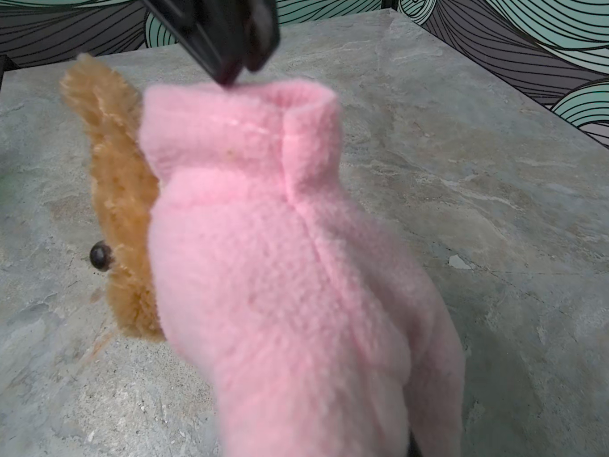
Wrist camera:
Depth to point column 71, row 358, please. Report lengths in inches. Roughly is fine. Use a full sentence. Answer: The distance between the camera and point column 71, row 358 comes out to 10in.
I need to know which of point column 57, row 142 and point column 259, row 239 is farther from the camera. Use a full sentence. Answer: Of point column 57, row 142 and point column 259, row 239, the more distant from the viewpoint is point column 57, row 142.
Please tell me the depth of point column 19, row 315 as seen from the camera. Report lengths in inches. Roughly is fine. Use a full sentence. Answer: The depth at point column 19, row 315 is 11in.
What distance is there between point column 259, row 239 and point column 514, row 54? Report lengths in inches. Roughly is fine. Use a full sentence. Answer: The Euclidean distance from point column 259, row 239 to point column 514, row 54 measures 25in.
Range to point column 514, row 54? Report lengths in inches. Roughly is fine. Use a full sentence. Answer: As far as I can tell, point column 514, row 54 is 19in from the camera.
